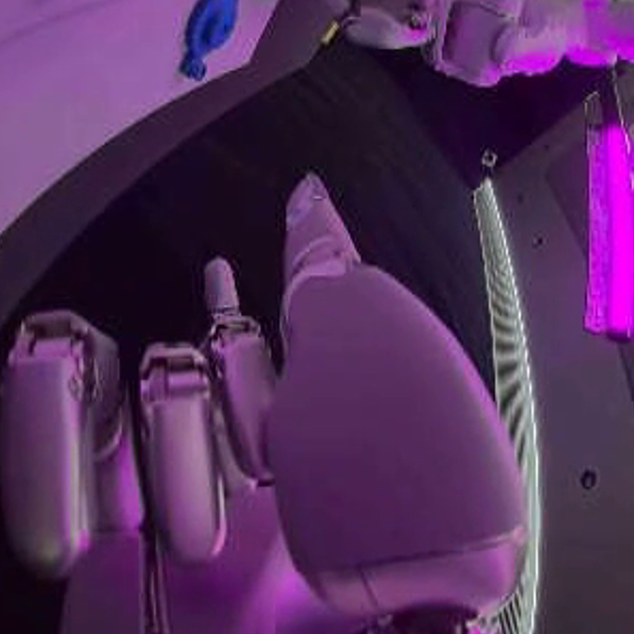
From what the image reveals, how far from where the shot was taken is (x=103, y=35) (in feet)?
0.374

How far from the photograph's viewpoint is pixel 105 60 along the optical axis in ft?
0.431

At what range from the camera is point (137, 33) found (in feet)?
0.460

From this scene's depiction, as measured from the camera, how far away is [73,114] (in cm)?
13.4

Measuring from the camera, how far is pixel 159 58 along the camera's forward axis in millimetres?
182

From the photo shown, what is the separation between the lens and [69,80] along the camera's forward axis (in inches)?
4.43
